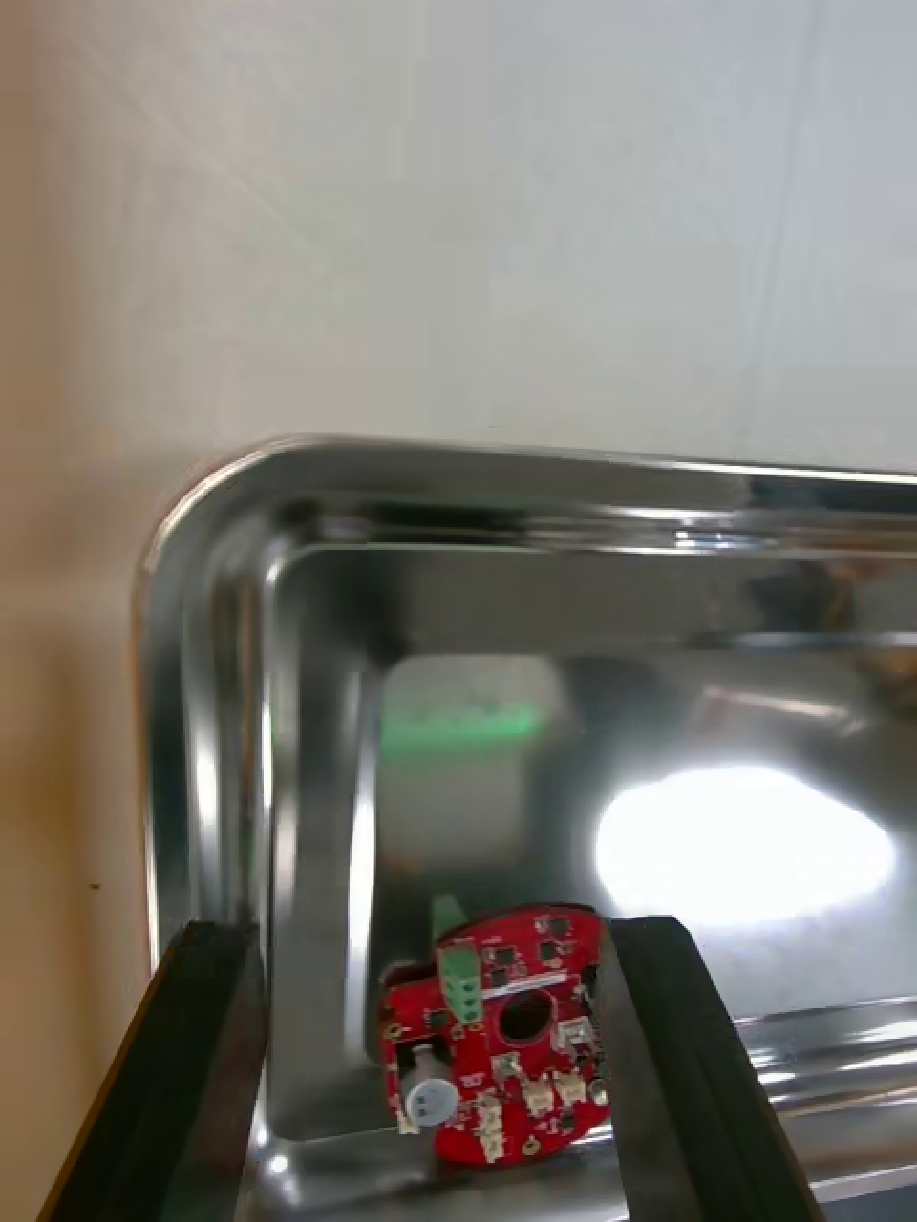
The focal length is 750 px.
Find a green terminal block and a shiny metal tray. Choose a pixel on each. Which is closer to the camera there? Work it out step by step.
Green terminal block: at (459, 974), depth: about 22.1 cm
Shiny metal tray: at (335, 697), depth: about 20.0 cm
Compare the depths: 20.0 < 22.1
Closer to the camera: shiny metal tray
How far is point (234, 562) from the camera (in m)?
0.177
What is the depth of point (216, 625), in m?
0.177
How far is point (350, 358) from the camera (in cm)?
17.7
